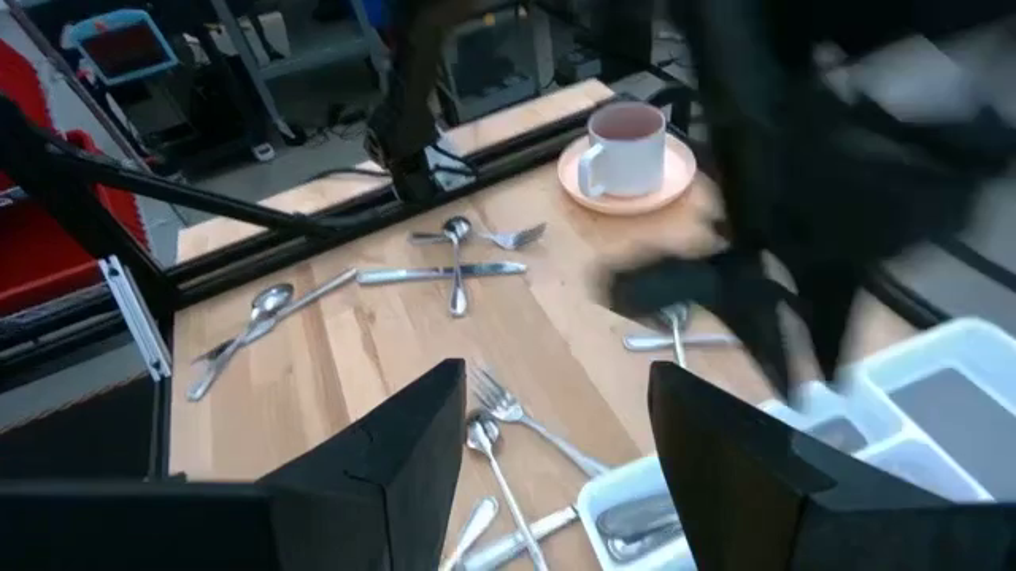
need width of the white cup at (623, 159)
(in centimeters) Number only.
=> 9.6
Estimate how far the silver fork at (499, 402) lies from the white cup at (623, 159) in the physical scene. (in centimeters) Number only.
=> 33.6
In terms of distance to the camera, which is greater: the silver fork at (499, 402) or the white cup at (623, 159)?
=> white cup
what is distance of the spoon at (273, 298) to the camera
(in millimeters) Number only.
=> 654
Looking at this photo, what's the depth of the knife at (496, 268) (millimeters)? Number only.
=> 632
